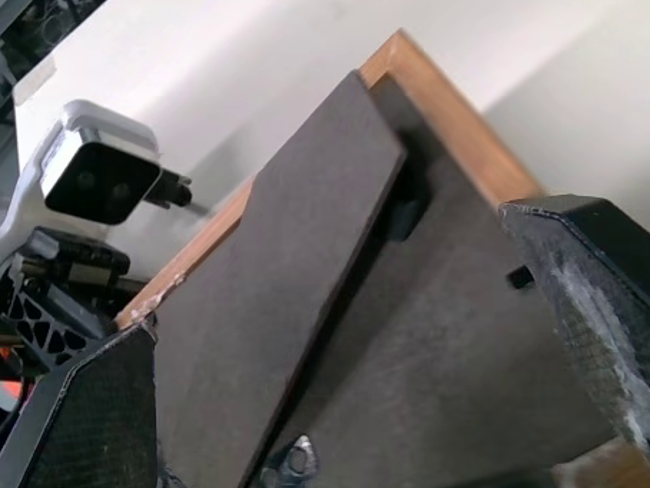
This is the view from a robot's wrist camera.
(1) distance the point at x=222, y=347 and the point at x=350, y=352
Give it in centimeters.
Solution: They're about 4.6 cm apart.
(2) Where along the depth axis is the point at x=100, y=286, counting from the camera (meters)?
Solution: 0.261 m, roughly.
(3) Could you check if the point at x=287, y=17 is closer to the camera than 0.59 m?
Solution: yes
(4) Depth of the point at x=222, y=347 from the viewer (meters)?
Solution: It's 0.185 m away.
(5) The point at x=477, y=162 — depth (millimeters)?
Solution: The point at x=477, y=162 sits about 151 mm away.
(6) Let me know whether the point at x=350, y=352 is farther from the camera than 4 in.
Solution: yes
